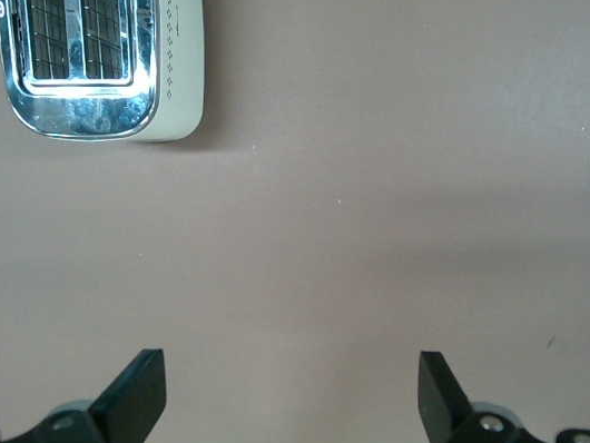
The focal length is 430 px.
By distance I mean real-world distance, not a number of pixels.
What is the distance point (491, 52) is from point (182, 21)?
1.283ft

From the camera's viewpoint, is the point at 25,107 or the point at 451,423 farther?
the point at 25,107

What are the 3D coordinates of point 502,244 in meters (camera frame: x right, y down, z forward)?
(0.294, 0.032, 0.595)

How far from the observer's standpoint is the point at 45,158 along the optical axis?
24.59 inches

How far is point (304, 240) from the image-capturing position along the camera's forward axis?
616mm

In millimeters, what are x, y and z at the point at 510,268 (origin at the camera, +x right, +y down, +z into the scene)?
(308, 68, 601)

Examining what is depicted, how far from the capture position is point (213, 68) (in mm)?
584

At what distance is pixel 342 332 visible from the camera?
2.089ft

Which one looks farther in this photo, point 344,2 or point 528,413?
point 528,413

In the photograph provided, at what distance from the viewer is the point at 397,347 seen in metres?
0.635

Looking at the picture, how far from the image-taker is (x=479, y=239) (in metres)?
0.596

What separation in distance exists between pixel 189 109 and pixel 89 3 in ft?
0.472

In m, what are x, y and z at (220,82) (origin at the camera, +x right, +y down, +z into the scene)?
(-0.100, -0.188, 0.586)

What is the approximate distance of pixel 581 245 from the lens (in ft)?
1.924

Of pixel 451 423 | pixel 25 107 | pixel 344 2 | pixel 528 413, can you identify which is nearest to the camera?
pixel 451 423

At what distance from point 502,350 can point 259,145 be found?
1.519 ft

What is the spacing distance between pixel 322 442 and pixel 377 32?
0.607m

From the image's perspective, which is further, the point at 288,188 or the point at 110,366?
the point at 110,366

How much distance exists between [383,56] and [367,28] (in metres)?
0.041

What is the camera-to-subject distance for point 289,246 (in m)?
0.620

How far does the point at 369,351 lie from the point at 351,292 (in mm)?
96

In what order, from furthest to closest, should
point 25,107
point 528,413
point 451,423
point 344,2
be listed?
1. point 528,413
2. point 344,2
3. point 25,107
4. point 451,423

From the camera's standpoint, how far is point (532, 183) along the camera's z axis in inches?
22.70
